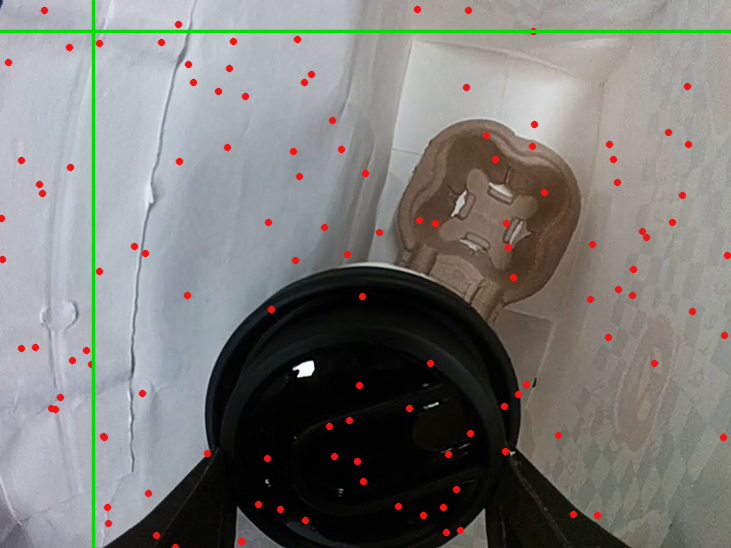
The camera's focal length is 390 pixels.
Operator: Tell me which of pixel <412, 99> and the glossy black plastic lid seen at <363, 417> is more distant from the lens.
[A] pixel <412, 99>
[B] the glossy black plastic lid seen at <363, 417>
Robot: [A]
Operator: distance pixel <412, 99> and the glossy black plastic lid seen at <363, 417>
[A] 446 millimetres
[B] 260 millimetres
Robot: [B]
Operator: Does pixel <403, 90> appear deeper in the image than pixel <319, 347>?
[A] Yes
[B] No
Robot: [A]
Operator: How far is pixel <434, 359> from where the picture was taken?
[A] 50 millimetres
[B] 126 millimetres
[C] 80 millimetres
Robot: [C]
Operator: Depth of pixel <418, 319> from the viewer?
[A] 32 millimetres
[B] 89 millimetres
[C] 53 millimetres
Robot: [B]
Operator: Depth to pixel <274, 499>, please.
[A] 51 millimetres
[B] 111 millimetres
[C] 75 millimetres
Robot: [C]
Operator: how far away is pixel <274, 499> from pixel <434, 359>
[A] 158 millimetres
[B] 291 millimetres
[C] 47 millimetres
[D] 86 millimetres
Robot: [C]
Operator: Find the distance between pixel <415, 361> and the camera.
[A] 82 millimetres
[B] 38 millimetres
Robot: [A]
